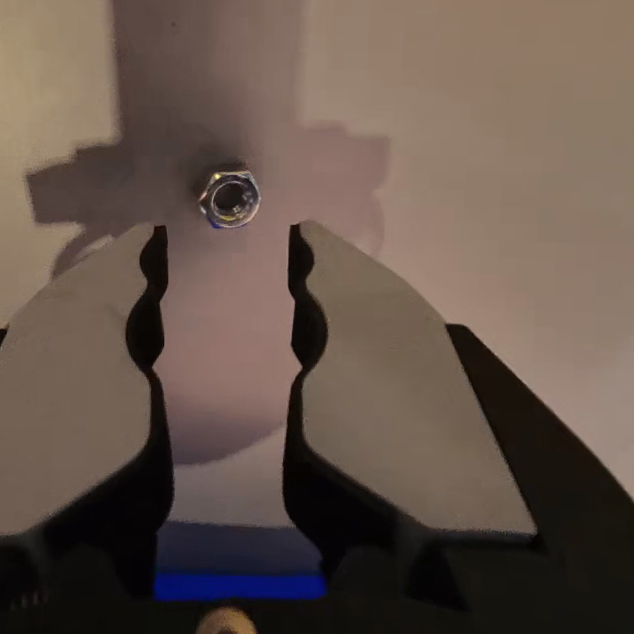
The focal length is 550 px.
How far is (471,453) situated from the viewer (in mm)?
79

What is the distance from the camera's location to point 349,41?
144mm

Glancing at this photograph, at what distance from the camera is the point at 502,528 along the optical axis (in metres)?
0.07

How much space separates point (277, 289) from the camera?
17.9 centimetres

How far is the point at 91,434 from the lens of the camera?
7.3 centimetres

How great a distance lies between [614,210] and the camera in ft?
0.69

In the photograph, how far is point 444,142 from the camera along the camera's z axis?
0.17m

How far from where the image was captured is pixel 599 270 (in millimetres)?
224

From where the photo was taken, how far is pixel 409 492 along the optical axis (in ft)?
0.24
